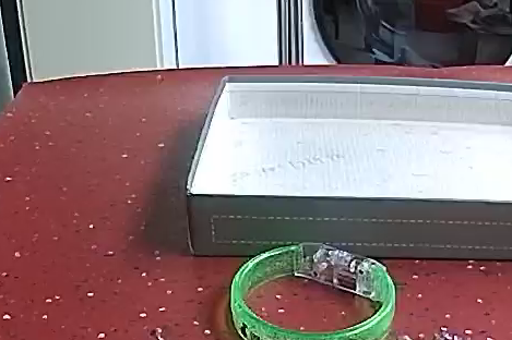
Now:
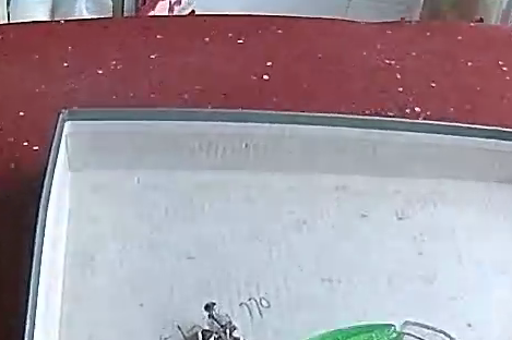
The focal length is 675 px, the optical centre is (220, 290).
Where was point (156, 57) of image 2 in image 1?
hidden
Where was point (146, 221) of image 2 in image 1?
[274, 134]
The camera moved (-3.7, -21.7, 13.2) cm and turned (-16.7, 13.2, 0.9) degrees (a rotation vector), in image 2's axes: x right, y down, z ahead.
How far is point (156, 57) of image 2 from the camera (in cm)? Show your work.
In image 1: hidden, so can't triangulate
Estimated depth ≈ 38.5 cm
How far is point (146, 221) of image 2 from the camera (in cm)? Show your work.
In image 1: (274, 134)
Lens distortion: small
With the camera's turn undone = (274, 134) rotated by (16.7, -13.2, -0.9) degrees = (109, -98)
Disparity in y = -98 - 221 = -319 px
Pixels from centre = -98 - 290 = -388 px
Depth = (focal length · move down - pixels from centre · move ahead) / disparity = (675 · (-21.7) - (-388) · 13.2) / (-319) = (-14647.5 - (-5121.6)) / (-319) = -9525.9 / (-319) = 29.9 cm
